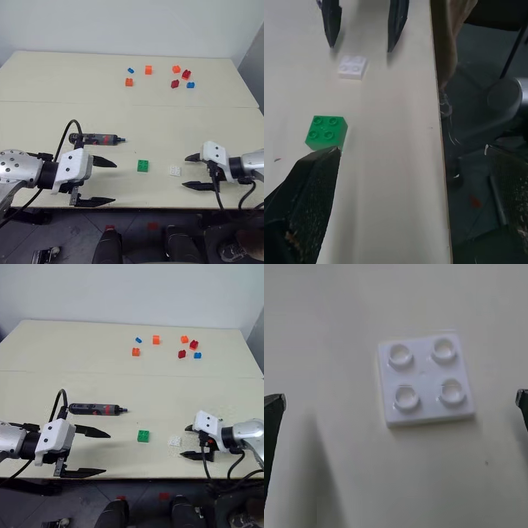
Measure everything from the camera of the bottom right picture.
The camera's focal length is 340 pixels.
Side to side, the width of the white block @ 427,381 is about three centimetres.
